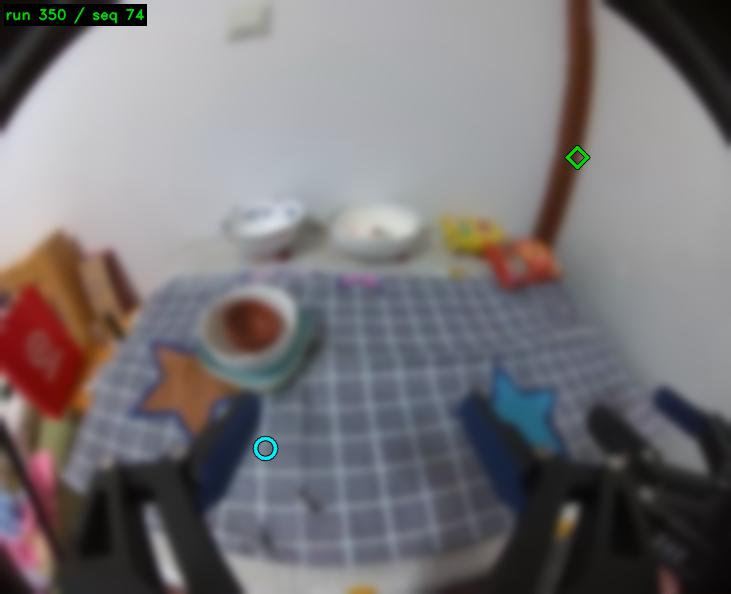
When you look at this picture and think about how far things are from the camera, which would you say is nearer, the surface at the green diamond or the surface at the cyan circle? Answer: The surface at the cyan circle is closest.
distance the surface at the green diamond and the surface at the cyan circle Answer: It comes to 92.9 centimeters.
